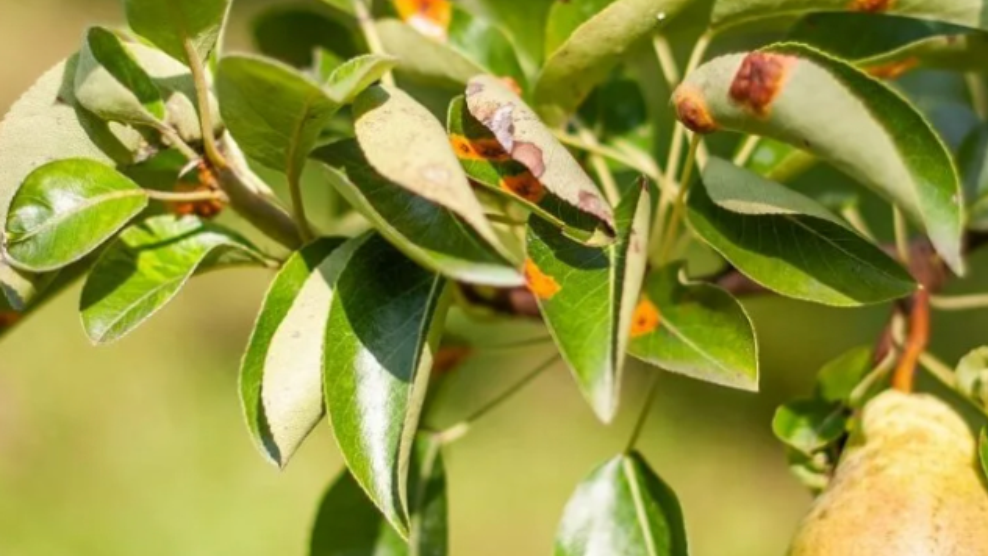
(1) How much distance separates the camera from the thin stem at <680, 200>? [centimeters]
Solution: About 57.3 cm.
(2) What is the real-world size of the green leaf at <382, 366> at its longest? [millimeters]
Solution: About 67 mm.
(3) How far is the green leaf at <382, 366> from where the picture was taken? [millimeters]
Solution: About 524 mm.
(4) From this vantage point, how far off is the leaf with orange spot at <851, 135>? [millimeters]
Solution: About 494 mm.
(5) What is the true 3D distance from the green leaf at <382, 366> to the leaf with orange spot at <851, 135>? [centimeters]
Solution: About 12.4 cm.
